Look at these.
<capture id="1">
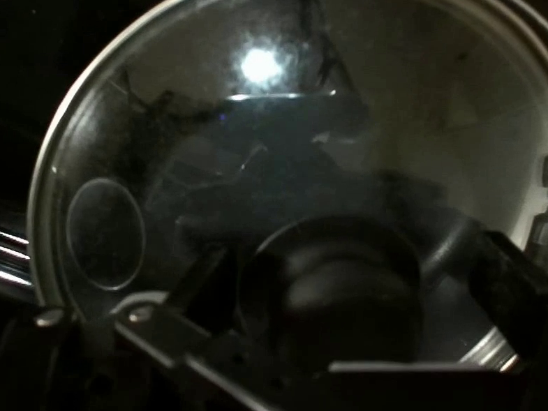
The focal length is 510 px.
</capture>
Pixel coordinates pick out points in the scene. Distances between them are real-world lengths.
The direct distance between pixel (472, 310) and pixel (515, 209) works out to 3.9 cm.
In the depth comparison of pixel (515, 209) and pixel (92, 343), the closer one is pixel (92, 343).
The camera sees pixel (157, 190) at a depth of 17.5 cm.
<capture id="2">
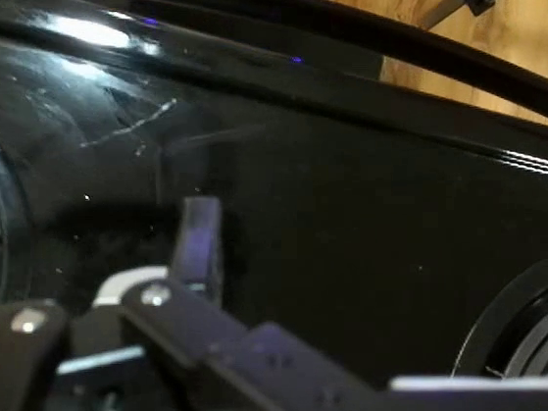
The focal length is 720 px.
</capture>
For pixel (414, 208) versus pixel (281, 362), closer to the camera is pixel (281, 362).
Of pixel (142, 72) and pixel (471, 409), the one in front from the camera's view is pixel (471, 409).
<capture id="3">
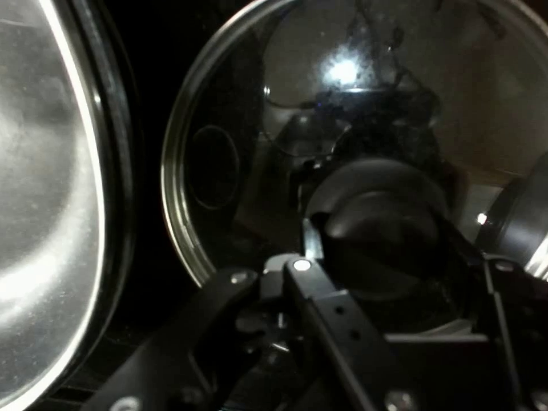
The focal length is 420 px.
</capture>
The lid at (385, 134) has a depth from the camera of 18.5 cm.
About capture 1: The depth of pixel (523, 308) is 12.7 cm.
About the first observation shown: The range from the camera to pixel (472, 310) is 18.5 cm.
